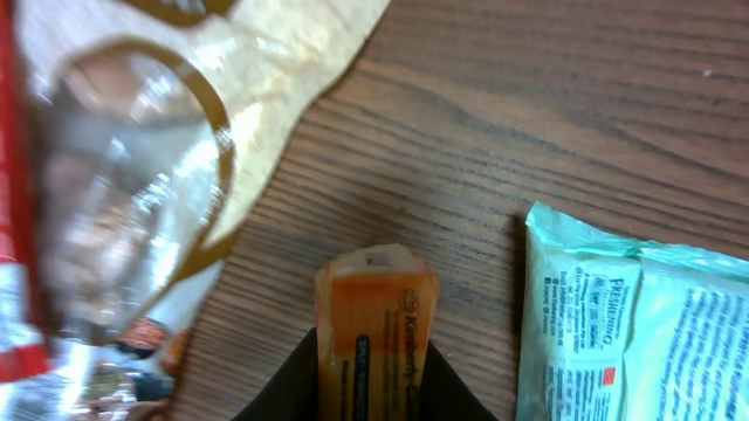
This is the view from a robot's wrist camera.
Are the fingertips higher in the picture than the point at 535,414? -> Yes
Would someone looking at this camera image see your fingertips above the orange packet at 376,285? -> No
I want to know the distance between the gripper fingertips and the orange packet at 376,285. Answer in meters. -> Approx. 0.032 meters
